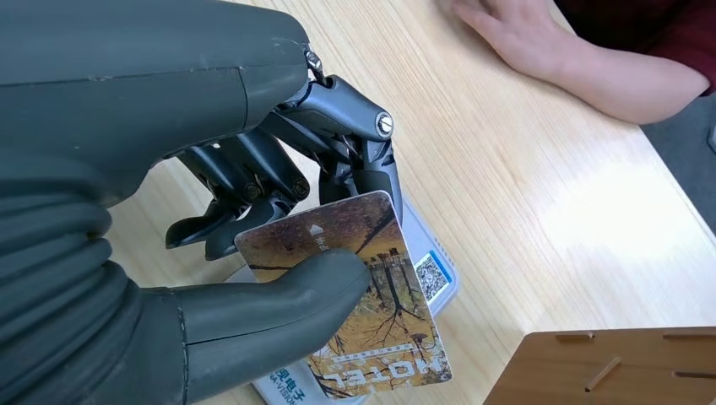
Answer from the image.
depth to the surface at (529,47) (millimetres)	314
